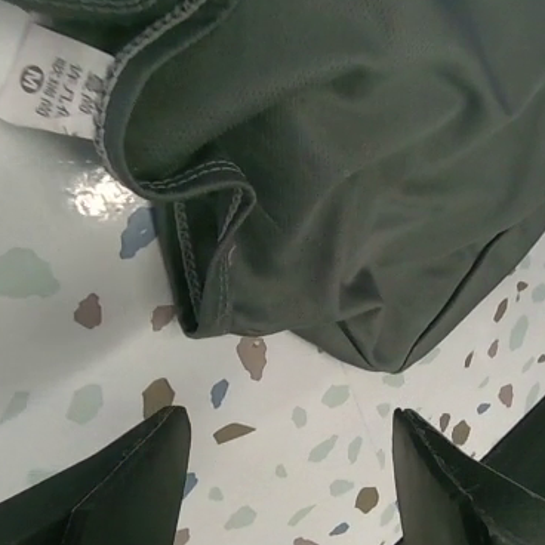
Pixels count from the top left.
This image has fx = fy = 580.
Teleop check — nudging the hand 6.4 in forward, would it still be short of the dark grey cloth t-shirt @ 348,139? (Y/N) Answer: N.
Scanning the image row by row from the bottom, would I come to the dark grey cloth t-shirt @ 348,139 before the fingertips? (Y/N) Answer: N.
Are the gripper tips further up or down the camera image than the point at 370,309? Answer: Down.
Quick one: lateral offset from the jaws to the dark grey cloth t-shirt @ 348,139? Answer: 1.7 cm right.
